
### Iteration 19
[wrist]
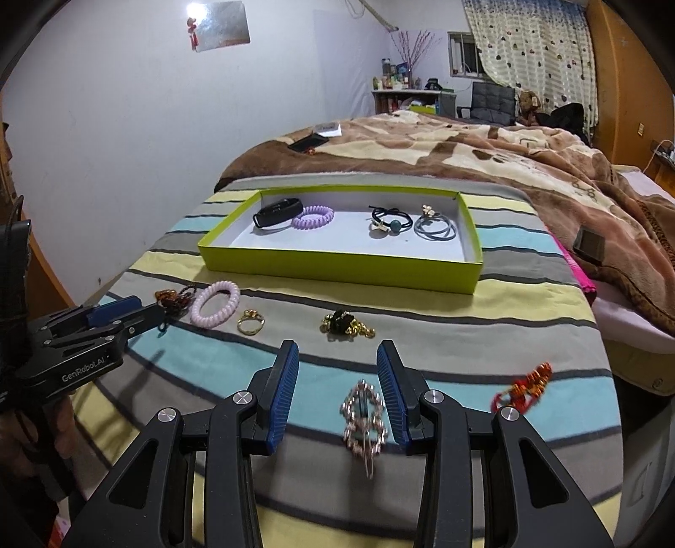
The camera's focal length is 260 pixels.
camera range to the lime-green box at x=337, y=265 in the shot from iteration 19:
8 inches

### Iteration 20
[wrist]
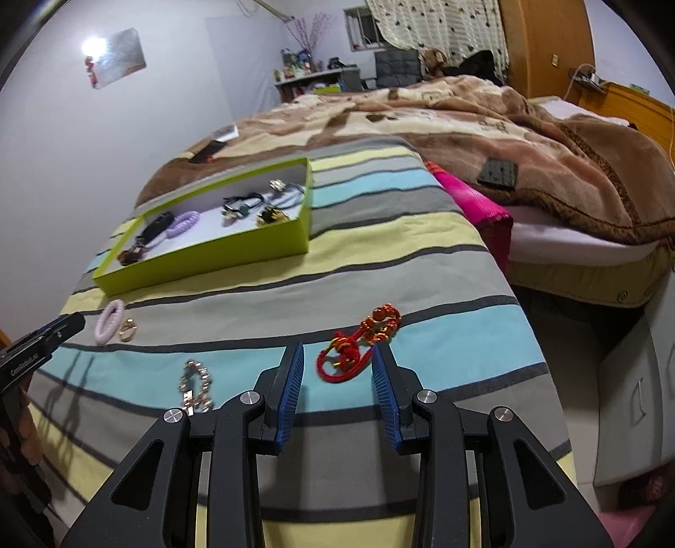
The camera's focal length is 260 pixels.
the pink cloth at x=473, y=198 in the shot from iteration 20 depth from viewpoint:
14 inches
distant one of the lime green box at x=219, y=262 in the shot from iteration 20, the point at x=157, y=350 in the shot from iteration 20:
the lime green box at x=219, y=262 in the shot from iteration 20
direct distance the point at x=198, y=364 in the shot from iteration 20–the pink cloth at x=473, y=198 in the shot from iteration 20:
16 inches
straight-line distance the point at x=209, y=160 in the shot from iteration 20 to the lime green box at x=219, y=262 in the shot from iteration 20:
31 inches
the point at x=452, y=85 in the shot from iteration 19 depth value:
72 inches
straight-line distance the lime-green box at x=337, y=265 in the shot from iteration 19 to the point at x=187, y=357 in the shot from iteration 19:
6 inches
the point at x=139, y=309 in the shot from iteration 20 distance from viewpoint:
8 inches
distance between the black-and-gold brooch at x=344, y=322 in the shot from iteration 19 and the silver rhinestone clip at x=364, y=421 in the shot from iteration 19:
3 inches
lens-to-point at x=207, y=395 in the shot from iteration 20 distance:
5 inches
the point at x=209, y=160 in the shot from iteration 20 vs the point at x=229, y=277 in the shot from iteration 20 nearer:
the point at x=229, y=277 in the shot from iteration 20
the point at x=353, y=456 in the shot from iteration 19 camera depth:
5 inches
